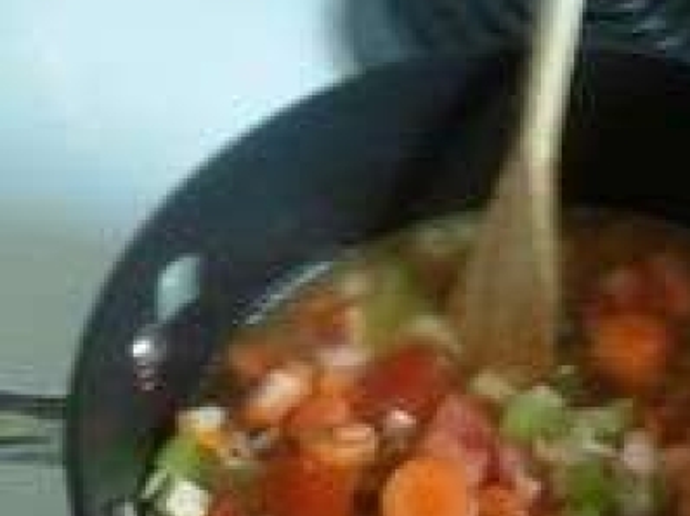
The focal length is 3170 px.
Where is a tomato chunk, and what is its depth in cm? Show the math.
Position in the image: (404, 383)
Edges: (358, 404), (448, 364)
Size in the image = √((448 − 358)² + (404 − 364)²) = 98 px
Real size ≈ 2.5 cm
Depth = focal length × real size / size in the image = 3170 × 2.5 / 98 = 80.9 cm
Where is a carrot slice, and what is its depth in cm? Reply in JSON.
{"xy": [427, 504], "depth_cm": 76.5}
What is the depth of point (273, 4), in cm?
89.5
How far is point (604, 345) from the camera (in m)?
0.81
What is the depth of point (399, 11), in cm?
87.6
